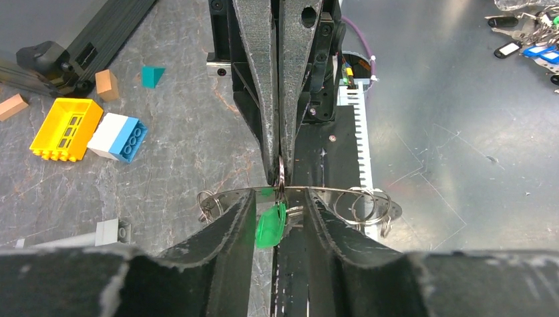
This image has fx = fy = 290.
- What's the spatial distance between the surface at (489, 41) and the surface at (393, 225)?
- 0.387 m.
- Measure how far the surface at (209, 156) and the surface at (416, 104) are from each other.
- 0.333 m.
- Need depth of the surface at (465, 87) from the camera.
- 0.459 m.
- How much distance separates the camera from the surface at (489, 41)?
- 0.497 m.
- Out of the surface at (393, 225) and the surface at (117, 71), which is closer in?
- The surface at (393, 225).
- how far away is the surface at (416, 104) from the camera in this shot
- 0.451 m.
